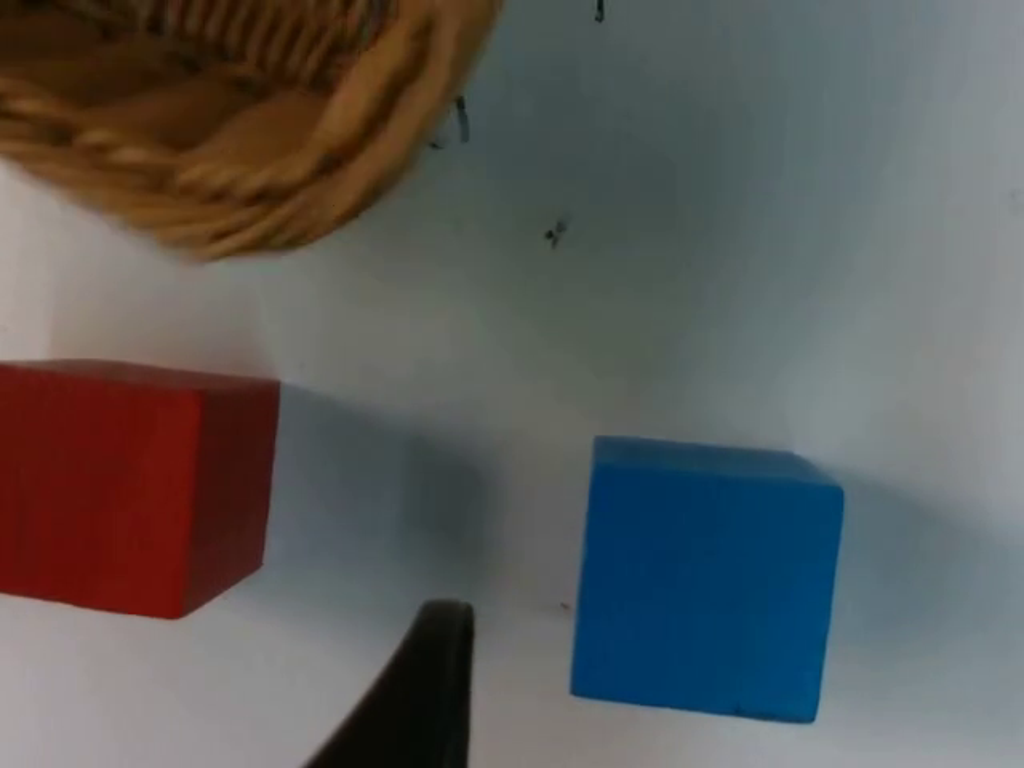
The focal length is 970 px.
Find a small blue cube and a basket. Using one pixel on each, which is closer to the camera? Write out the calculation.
Small blue cube: at (712, 544), depth ≈ 19.5 cm
Basket: at (261, 88), depth ≈ 24.5 cm
Compare the depths: 19.5 < 24.5
Answer: small blue cube
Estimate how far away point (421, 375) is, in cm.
24.9
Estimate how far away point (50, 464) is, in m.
0.206
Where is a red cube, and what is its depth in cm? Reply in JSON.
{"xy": [136, 468], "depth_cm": 20.4}
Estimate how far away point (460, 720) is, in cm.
9.6
